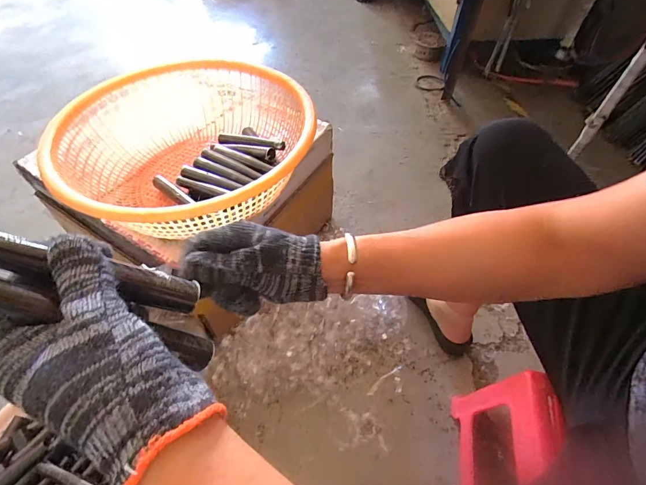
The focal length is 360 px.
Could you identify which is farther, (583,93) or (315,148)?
(583,93)

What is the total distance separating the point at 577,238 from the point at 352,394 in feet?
1.77

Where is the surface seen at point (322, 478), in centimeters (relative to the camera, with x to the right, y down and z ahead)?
(-0.2, 41.2, 62.4)

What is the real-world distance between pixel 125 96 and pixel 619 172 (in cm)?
144.7

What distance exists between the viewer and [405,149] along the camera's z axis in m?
1.17

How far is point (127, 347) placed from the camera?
0.556ft

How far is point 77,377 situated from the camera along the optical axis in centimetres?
15.9

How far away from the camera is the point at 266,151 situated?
621 mm

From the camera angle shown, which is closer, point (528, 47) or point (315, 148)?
point (315, 148)

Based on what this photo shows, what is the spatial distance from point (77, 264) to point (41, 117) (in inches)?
55.38

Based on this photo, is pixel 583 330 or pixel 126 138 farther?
pixel 126 138

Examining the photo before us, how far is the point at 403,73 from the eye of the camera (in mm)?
1460

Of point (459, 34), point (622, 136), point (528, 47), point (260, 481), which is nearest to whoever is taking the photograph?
point (260, 481)

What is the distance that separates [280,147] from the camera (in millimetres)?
627

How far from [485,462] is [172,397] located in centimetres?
66.8

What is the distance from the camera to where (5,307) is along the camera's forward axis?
17.3 cm

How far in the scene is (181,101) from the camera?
28.03 inches

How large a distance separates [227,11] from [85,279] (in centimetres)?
195.9

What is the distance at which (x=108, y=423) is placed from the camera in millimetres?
154

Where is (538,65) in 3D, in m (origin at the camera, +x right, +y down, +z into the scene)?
(0.913, -0.749, 1.531)

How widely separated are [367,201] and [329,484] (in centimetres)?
67.9

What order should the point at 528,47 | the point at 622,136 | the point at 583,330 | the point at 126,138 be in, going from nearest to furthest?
the point at 583,330 < the point at 126,138 < the point at 622,136 < the point at 528,47

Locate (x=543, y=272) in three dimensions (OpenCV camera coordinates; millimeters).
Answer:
(189, 26, 308)
